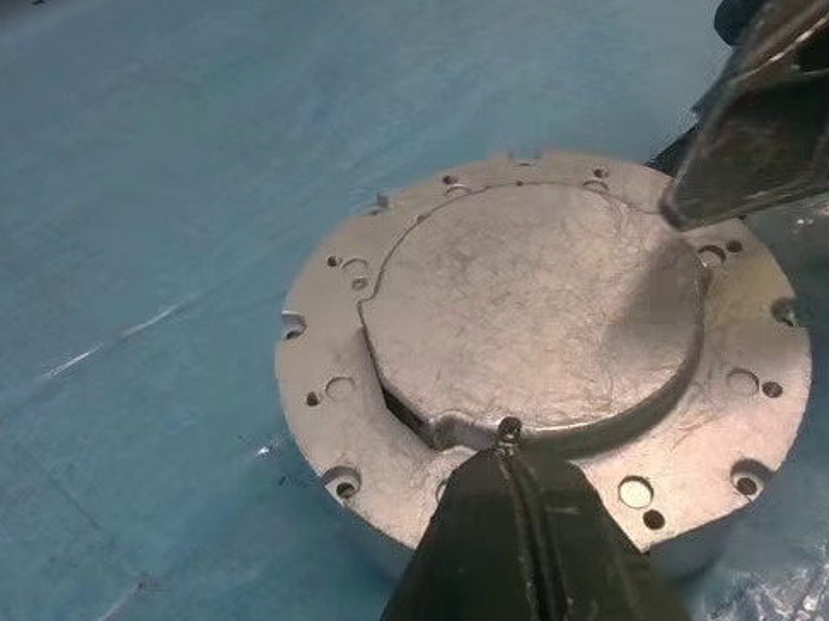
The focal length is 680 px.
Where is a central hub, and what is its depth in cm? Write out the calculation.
Position in the image: (543, 304)
Endpoints: (362, 314), (701, 318)
Size in pixels = √((701 − 362)² + (318 − 314)²) = 339 px
Physical size ≈ 6.0 cm
Depth = focal length × physical size / size in pixels = 680 × 6.0 / 339 = 12.0 cm
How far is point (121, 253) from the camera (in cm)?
20.6
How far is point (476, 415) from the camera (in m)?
0.109
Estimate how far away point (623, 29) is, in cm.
27.2
